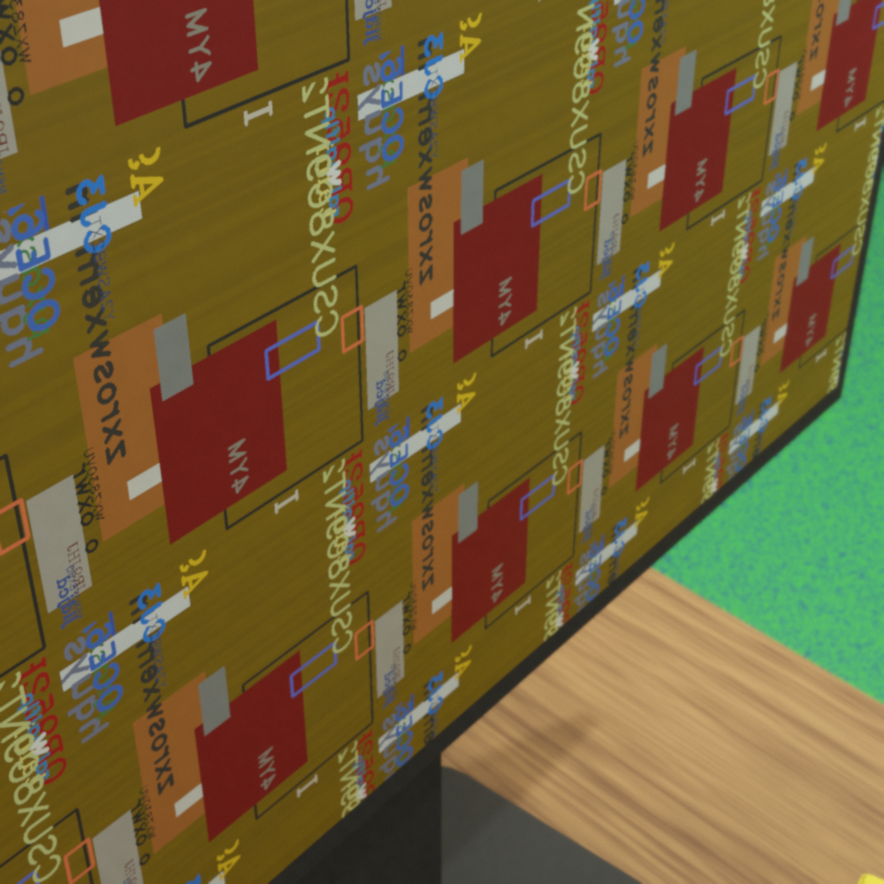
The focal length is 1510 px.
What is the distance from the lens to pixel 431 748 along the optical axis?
494mm

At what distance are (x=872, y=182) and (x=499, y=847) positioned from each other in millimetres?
313

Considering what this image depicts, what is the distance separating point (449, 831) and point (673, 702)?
13.8 cm

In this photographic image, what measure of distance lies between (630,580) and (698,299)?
11.3 centimetres

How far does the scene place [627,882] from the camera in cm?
61.7

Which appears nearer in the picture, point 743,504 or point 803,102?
point 803,102

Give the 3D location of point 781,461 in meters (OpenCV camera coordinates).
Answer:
(0.448, 0.025, 1.998)

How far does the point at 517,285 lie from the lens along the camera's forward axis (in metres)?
0.43

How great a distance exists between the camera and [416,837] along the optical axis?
0.53m

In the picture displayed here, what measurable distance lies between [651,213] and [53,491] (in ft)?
0.76

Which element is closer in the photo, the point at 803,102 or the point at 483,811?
the point at 803,102

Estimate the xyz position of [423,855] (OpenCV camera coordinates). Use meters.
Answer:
(-0.006, 0.148, 0.540)

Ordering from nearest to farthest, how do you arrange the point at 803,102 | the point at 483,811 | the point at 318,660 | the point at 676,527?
the point at 318,660, the point at 803,102, the point at 676,527, the point at 483,811

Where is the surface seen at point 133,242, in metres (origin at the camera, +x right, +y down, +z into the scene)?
(-0.063, -0.041, 0.307)

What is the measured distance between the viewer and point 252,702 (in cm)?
40.2

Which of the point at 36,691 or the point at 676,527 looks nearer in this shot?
the point at 36,691

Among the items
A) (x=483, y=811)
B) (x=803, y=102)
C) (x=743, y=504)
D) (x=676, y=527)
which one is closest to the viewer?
(x=803, y=102)

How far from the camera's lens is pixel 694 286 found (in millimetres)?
517

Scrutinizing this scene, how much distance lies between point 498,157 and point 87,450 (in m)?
0.14

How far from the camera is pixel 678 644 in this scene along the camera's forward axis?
0.75 meters

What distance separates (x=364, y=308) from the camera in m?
0.38

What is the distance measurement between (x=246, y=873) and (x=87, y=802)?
0.273 ft

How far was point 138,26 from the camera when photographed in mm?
288
